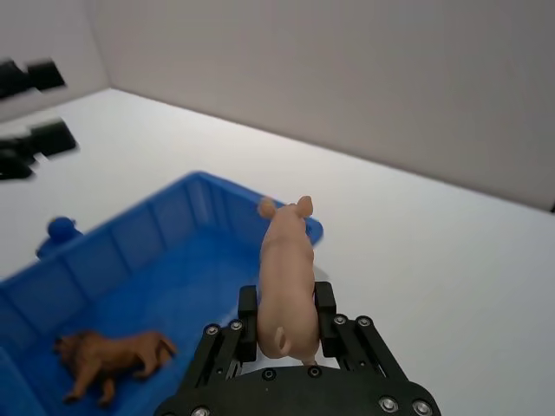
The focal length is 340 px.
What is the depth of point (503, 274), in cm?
33.9
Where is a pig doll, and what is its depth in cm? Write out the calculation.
Pixel: (288, 315)
Endpoints: (259, 282), (314, 280)
Size in pixels = sqrt((314 - 259)^2 + (282 - 280)^2) = 55 px
Physical size ≈ 2.6 cm
Depth = focal length * physical size / size in pixels = 340 * 2.6 / 55 = 16.1 cm
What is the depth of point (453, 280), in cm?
33.8
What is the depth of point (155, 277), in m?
0.356
